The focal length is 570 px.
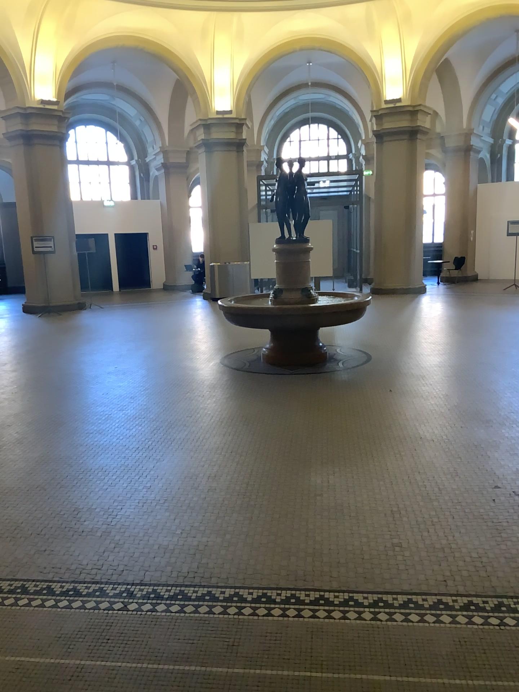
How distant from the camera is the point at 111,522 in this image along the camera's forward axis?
321 cm

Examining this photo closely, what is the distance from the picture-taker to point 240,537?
9.80 ft

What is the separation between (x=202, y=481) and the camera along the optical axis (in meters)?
3.72

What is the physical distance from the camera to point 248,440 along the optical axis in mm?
4426

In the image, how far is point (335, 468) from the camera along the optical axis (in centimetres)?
387

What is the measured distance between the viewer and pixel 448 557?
2.73 m

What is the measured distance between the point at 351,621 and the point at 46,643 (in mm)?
1203

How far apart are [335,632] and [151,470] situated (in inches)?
77.8

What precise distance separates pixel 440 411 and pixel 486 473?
1.29 metres

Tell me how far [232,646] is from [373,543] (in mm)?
981

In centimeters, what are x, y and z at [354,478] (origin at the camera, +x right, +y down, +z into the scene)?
(62, 90, 369)

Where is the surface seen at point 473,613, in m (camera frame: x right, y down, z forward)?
(0.87, 1.12, 2.32)

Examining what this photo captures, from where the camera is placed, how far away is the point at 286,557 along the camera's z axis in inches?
110

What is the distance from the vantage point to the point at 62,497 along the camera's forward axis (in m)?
3.54

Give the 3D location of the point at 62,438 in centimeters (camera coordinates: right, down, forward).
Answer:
(-157, 80, 459)

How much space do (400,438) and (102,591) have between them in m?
2.56

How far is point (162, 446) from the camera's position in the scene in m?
4.36
